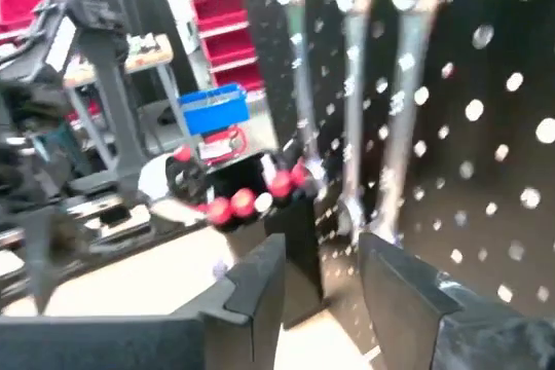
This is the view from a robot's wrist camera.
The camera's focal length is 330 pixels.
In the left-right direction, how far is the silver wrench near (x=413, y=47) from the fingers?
right 3.8 centimetres
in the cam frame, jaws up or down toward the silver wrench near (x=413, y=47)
up
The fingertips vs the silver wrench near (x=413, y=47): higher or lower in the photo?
lower
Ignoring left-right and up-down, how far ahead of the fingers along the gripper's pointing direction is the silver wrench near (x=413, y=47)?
approx. 4.6 centimetres
